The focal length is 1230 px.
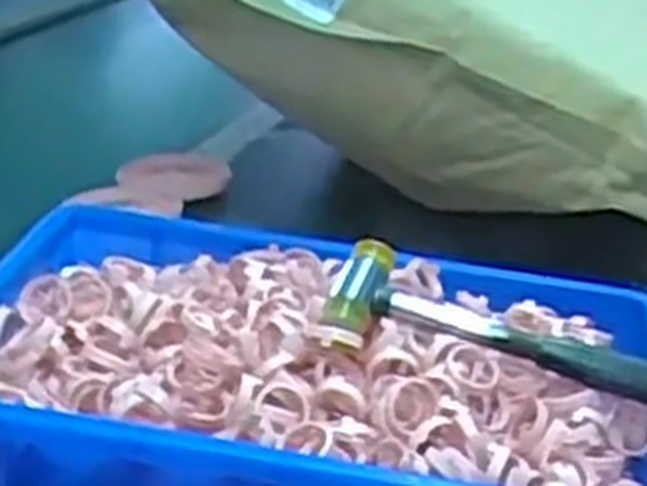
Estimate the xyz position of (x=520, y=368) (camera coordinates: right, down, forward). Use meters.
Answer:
(0.097, 0.062, 0.596)

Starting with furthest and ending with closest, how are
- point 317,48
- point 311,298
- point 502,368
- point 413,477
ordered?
point 317,48, point 311,298, point 502,368, point 413,477

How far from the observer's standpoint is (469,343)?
0.594m

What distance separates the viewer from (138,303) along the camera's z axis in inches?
24.67

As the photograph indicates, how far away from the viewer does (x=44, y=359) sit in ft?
1.989

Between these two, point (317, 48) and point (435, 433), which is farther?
point (317, 48)

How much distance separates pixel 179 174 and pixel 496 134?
282 millimetres

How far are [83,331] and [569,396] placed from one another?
24.5 cm

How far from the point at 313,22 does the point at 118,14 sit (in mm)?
816

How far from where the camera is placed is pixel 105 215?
0.732 meters

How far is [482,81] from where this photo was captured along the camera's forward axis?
783 millimetres

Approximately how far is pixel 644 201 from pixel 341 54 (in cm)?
21.8

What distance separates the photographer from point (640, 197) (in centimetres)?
77.1

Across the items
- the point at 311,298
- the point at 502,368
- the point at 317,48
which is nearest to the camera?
the point at 502,368

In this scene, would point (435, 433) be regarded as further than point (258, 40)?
No

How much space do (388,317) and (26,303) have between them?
18.8 centimetres

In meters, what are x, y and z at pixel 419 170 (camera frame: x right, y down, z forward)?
(0.069, -0.052, 0.870)

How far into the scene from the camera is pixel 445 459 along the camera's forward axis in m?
0.538

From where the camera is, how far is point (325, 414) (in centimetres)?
57.3

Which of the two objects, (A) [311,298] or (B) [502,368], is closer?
(B) [502,368]

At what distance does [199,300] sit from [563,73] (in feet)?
0.906

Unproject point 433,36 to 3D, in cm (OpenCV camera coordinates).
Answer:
(7.2, -13.4, 79.6)

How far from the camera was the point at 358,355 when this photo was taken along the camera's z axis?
1.964 ft
